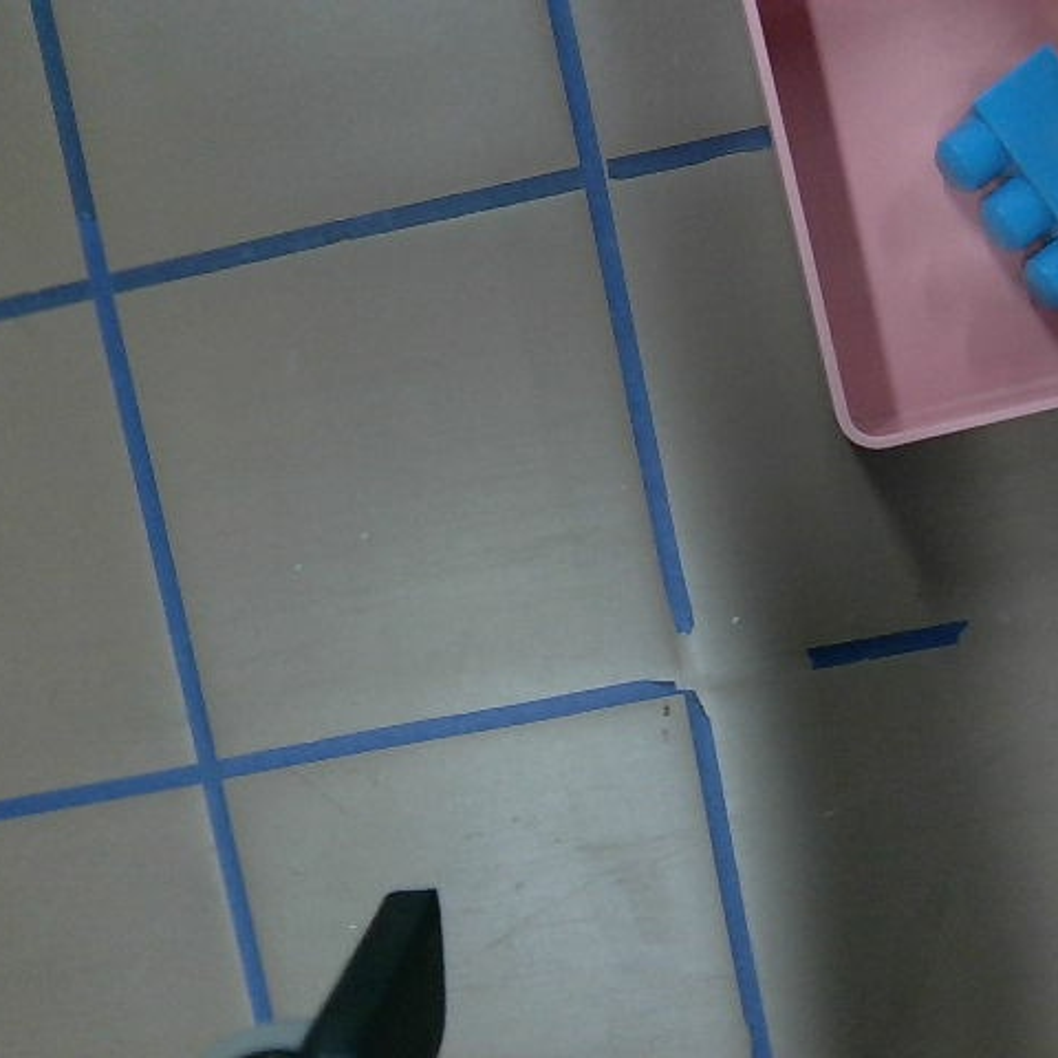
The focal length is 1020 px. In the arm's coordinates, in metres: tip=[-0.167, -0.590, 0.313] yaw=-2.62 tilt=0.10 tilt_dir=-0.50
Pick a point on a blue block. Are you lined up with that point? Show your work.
Blue block: at (1034, 131)
Where the gripper would land: (747, 633)
Gap right in the image ~ 0.121 m
Gap up in the image ~ 0.213 m
Image right, in the arm's axes = (cos(yaw), sin(yaw)) = (cos(-2.62), sin(-2.62)) = (-0.867, -0.498)
Image up, in the arm's axes = (-sin(yaw), cos(yaw)) = (0.498, -0.867)
Move = gap right * image right + gap up * image up = 0.121 * (-0.867, -0.498) + 0.213 * (0.498, -0.867) = (0.001, -0.245) m
New position = tip + move = (-0.167, -0.590) + (0.001, -0.245) = (-0.166, -0.835) m
Length of the move = sqrt(0.001**2 + (-0.245)**2) = 0.245 m
Lined up (within 0.02 m)? 0.245 >= 0.02, so no
